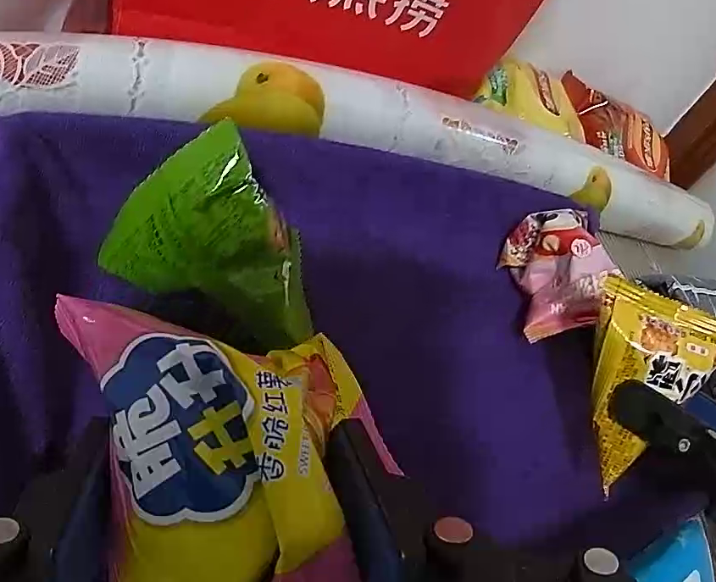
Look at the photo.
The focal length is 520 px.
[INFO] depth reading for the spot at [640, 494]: 0.245 m
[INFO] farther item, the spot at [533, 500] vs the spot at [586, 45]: The spot at [586, 45]
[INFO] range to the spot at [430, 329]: 0.237 m
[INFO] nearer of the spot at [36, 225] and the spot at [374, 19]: The spot at [36, 225]
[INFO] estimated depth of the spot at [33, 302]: 0.130 m
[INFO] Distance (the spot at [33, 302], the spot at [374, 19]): 0.212 m
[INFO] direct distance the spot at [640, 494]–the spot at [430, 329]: 0.159 m
